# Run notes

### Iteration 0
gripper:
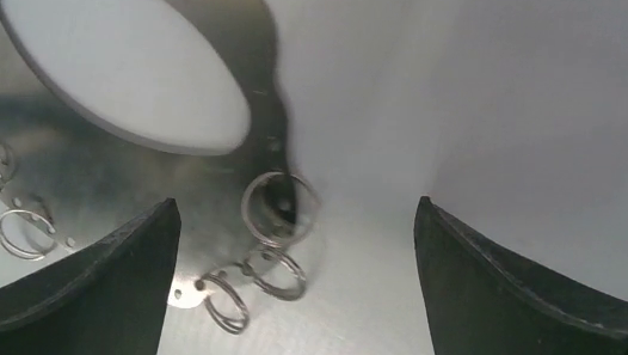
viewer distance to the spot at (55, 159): 8 inches.
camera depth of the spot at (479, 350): 4 inches.
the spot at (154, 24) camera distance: 7 inches.

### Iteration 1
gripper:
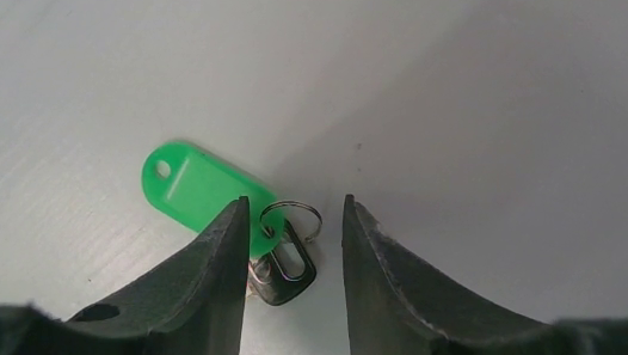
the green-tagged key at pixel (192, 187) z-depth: 6 inches.

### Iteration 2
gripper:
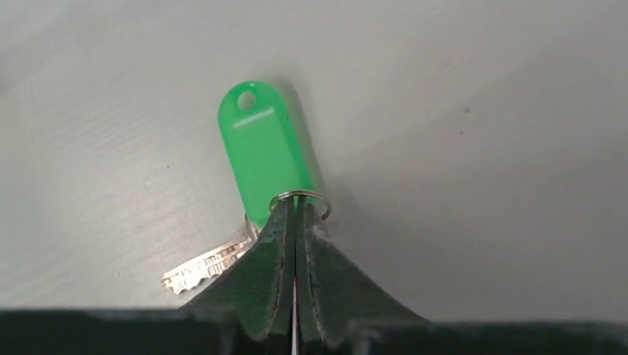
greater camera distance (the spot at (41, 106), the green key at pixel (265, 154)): The spot at (41, 106).
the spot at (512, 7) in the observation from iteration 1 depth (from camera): 6 inches.
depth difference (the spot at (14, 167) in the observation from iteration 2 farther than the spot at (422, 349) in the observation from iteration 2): 6 inches.
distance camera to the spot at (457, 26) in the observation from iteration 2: 6 inches.
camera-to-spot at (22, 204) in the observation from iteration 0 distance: 8 inches.
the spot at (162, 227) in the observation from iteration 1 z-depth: 6 inches.
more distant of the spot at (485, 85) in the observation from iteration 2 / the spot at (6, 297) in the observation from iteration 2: The spot at (6, 297) in the observation from iteration 2.
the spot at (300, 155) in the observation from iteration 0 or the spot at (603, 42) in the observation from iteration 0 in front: The spot at (603, 42) in the observation from iteration 0.
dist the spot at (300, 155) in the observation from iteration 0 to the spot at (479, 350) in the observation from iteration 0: 3 inches.
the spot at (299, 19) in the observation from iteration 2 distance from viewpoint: 7 inches.
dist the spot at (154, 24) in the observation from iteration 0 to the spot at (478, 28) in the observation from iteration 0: 4 inches.
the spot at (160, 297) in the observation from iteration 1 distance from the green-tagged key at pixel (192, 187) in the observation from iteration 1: 3 inches.
